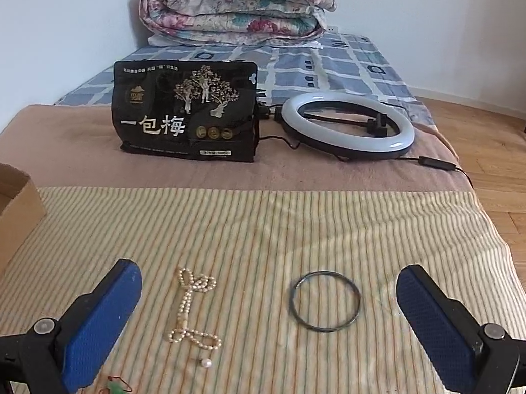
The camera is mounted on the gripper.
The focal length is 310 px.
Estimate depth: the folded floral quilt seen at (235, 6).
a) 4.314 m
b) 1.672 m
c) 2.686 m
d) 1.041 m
d
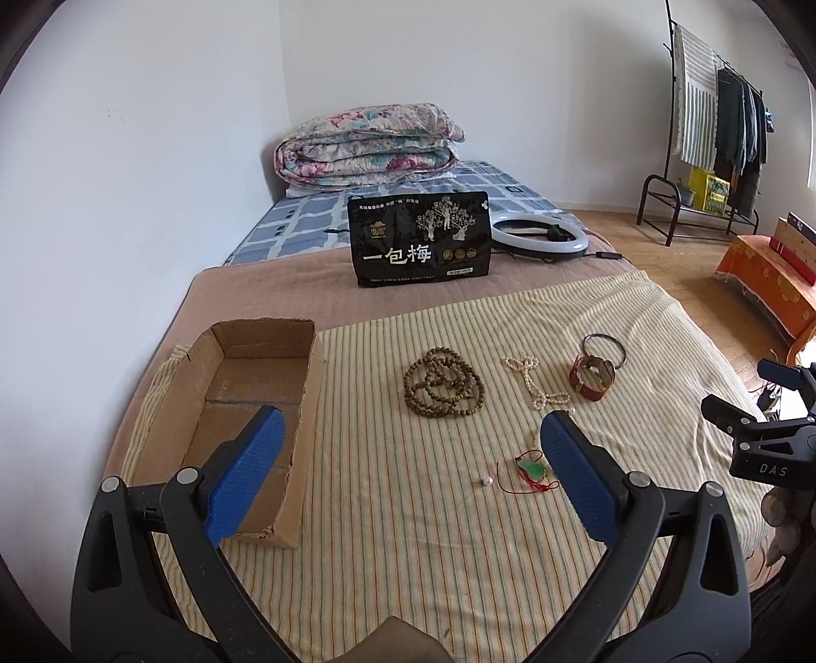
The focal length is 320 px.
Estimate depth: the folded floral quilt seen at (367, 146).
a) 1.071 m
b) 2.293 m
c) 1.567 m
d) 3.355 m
a
